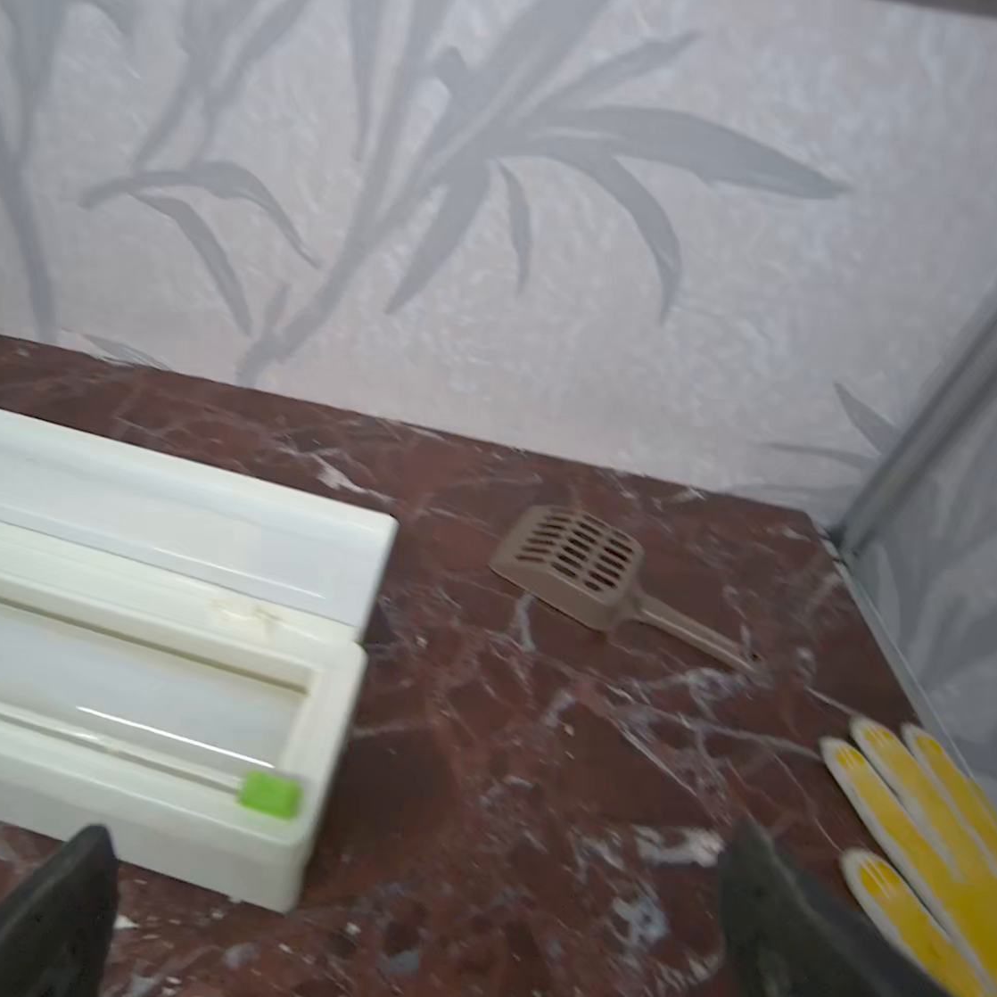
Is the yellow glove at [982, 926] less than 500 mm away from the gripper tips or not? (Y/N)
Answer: Y
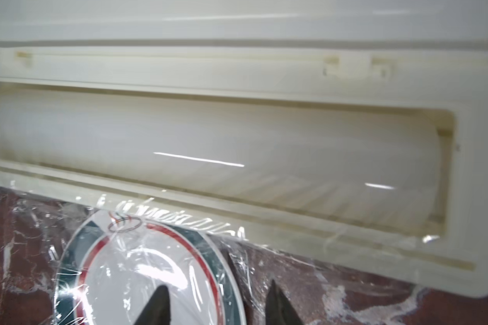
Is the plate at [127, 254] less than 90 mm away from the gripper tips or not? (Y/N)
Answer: N
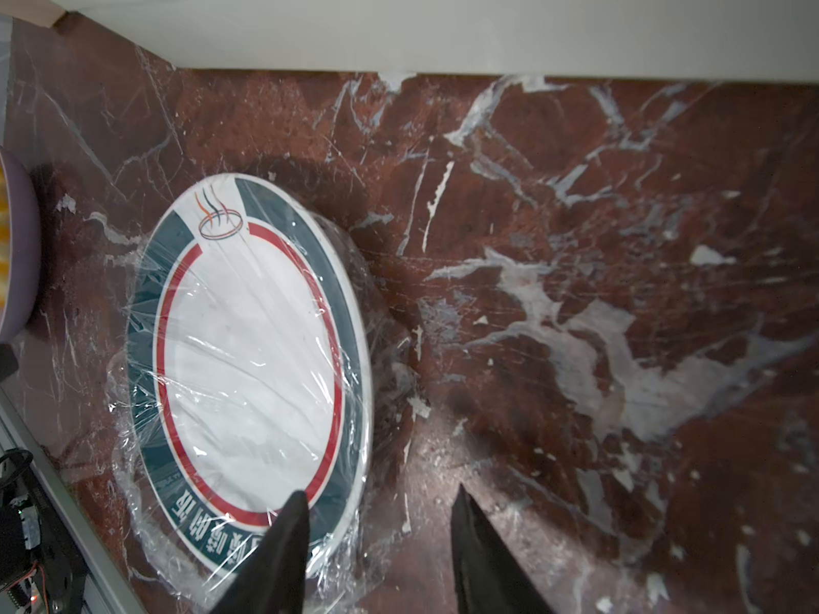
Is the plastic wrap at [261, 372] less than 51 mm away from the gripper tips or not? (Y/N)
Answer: N
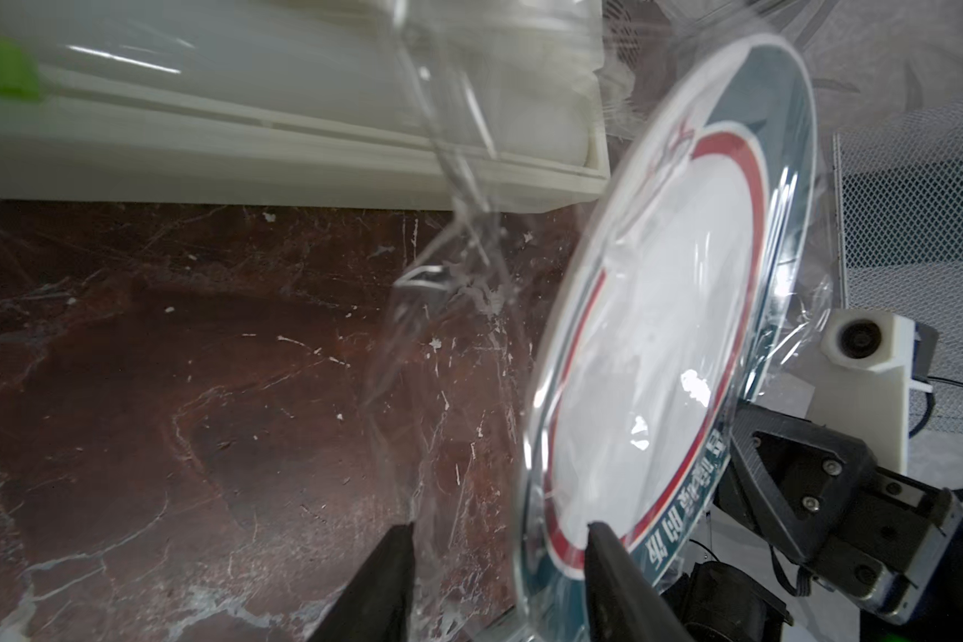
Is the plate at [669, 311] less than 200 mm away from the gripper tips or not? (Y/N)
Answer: Y
